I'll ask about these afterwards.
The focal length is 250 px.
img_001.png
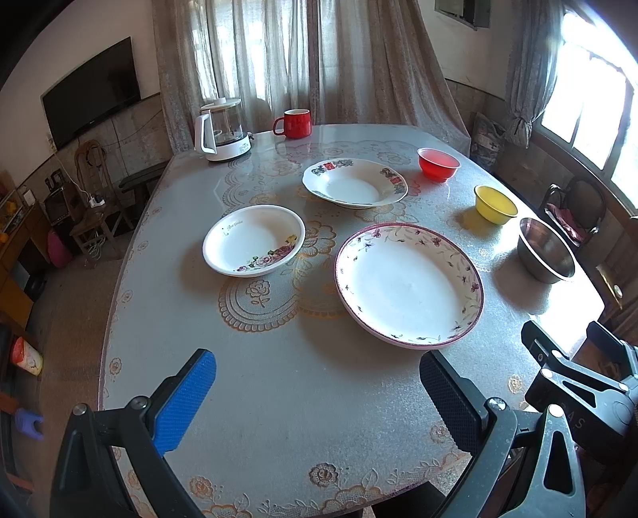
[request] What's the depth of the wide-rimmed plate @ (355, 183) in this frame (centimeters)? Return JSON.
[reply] {"value_cm": 47.6}
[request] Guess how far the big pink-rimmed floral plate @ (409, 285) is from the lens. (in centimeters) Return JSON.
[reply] {"value_cm": 31.2}
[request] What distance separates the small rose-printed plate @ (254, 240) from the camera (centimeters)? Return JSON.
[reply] {"value_cm": 37.0}
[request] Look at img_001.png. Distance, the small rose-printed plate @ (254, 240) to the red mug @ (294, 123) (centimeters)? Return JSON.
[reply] {"value_cm": 49.7}
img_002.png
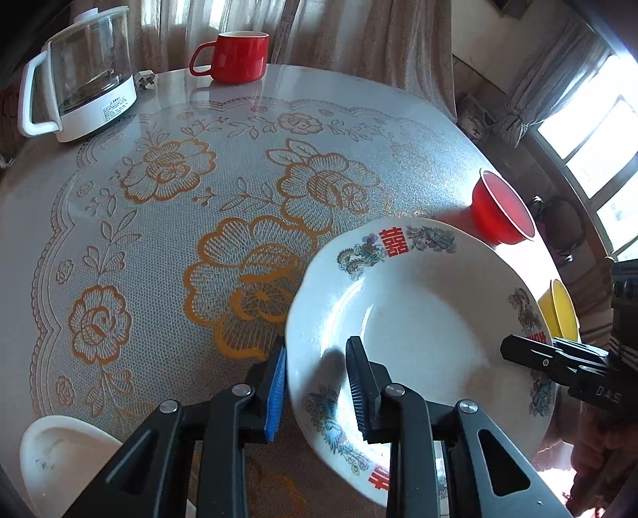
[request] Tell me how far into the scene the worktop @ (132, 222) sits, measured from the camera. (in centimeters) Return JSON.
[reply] {"value_cm": 14.3}
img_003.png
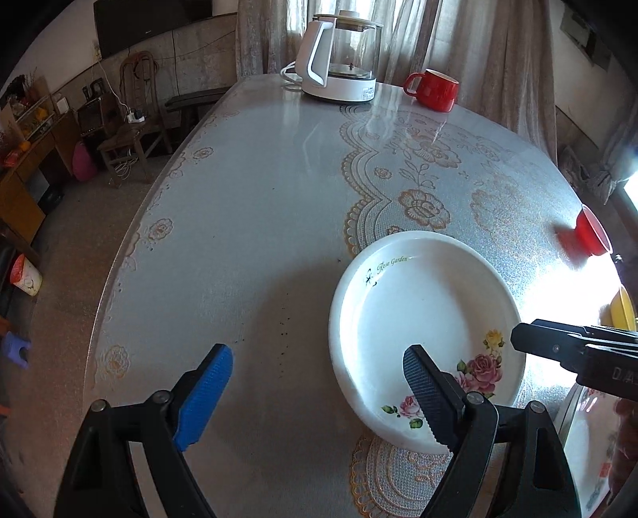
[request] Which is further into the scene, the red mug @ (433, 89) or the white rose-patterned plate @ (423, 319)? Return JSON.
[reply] {"value": "red mug"}
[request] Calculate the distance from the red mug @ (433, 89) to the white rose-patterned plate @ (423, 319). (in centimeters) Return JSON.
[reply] {"value_cm": 47.8}
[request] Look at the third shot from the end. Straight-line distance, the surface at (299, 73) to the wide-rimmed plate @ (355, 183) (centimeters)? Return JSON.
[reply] {"value_cm": 158.3}
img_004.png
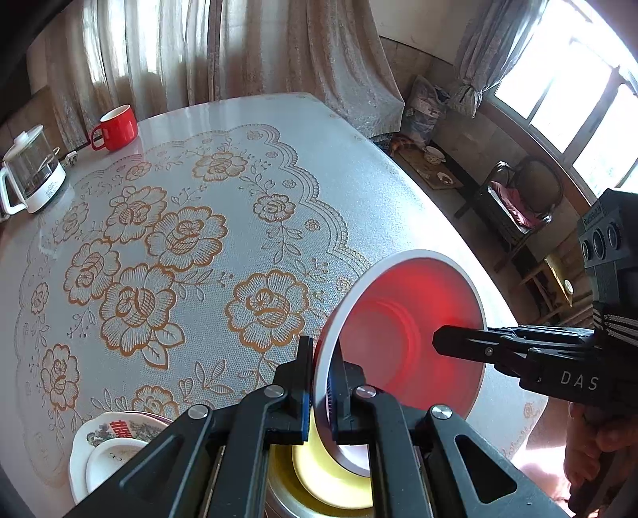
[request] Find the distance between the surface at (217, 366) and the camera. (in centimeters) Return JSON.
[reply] {"value_cm": 21.5}
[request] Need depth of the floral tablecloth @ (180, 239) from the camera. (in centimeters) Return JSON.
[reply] {"value_cm": 27.8}
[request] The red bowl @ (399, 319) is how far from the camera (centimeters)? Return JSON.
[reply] {"value_cm": 15.6}
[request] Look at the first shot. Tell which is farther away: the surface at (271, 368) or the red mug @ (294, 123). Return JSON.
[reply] {"value": "red mug @ (294, 123)"}
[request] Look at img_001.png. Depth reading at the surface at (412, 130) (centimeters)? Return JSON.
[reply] {"value_cm": 79.8}
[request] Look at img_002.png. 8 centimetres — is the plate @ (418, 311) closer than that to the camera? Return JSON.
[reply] {"value": false}
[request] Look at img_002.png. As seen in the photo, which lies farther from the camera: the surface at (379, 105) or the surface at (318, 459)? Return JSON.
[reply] {"value": "surface at (379, 105)"}
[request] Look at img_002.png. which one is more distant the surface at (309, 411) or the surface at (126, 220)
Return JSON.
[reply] {"value": "surface at (126, 220)"}
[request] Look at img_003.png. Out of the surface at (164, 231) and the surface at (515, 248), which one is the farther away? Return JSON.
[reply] {"value": "surface at (515, 248)"}
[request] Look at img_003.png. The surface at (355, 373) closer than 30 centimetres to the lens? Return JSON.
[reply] {"value": true}
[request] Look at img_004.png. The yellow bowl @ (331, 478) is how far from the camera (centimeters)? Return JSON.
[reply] {"value_cm": 17.1}
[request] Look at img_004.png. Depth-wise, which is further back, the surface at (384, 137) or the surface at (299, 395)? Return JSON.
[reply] {"value": "surface at (384, 137)"}
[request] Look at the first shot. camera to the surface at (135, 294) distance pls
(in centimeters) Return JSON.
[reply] {"value_cm": 31.2}
